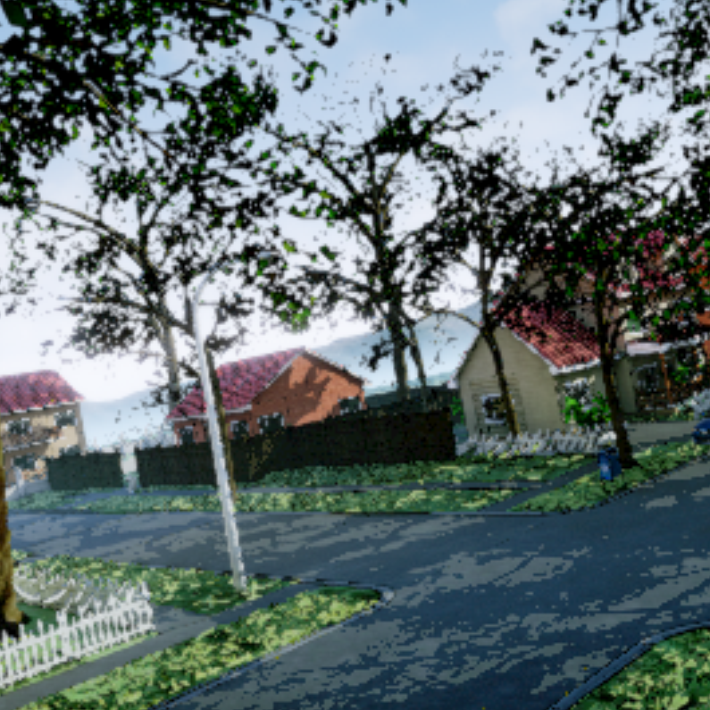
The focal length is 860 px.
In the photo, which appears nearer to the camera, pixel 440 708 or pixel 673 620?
pixel 440 708

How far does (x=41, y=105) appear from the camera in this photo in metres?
16.3

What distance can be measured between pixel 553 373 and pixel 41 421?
52.6 metres

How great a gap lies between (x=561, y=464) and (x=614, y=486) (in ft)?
16.9

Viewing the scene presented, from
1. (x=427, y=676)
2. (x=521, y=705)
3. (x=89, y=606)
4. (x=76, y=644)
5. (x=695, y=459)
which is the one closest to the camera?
(x=521, y=705)

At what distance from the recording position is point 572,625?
15.7 meters

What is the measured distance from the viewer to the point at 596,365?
136ft

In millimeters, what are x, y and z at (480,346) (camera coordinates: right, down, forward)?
(6443, -474, 42350)

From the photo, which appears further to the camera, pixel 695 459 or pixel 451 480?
pixel 451 480

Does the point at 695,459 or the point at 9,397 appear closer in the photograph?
the point at 695,459

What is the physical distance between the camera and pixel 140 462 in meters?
55.5

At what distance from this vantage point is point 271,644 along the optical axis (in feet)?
59.6

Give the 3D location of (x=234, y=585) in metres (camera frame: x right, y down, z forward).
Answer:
(-3.02, 5.95, 23.01)

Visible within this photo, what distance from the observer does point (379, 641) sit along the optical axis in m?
17.0

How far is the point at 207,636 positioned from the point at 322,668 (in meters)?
4.41

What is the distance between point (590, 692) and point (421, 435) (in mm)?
28015

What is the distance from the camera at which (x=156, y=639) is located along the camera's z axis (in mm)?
20257

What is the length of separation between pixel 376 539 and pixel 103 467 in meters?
37.4

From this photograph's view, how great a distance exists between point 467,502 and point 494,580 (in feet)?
32.7

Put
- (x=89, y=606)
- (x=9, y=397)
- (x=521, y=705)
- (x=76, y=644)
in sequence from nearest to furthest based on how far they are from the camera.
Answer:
(x=521, y=705)
(x=76, y=644)
(x=89, y=606)
(x=9, y=397)

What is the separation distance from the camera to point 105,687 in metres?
17.6

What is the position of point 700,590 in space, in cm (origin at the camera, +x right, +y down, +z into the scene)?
(661, 444, 1605)

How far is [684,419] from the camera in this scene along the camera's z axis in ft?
127
